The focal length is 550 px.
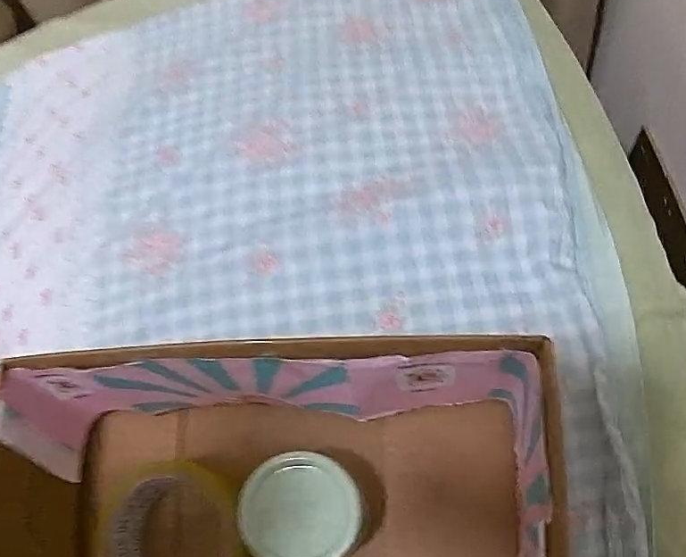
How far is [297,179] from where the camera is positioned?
432 mm

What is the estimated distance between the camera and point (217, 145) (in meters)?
0.463

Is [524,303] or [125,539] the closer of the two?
[125,539]

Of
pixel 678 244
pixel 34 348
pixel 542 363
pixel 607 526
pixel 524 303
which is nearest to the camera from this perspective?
pixel 542 363

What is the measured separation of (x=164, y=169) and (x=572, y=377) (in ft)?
1.209

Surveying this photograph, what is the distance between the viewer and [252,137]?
460mm

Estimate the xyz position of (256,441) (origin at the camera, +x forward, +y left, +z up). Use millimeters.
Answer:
(341, 57, -105)

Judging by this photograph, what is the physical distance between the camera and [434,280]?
377 mm

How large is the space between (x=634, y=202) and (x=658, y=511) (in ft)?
0.828

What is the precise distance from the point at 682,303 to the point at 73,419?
466 mm

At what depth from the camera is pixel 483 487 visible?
1.013 feet

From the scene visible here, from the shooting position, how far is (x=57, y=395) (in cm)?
32.0

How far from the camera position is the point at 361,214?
408mm

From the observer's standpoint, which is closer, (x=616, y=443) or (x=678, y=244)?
(x=616, y=443)

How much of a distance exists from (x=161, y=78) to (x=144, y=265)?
0.742 feet

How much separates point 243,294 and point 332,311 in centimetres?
6.8

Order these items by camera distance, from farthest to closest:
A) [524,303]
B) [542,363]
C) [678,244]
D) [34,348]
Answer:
[678,244]
[34,348]
[524,303]
[542,363]

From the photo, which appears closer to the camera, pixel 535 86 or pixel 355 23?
pixel 535 86

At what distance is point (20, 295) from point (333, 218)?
288 millimetres

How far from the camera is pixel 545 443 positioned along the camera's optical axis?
0.235 m

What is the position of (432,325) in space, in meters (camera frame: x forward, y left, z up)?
(0.363, -0.060, -0.030)

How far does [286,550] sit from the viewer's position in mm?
275

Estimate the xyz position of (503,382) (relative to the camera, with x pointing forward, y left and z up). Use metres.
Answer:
(0.294, -0.090, -0.055)
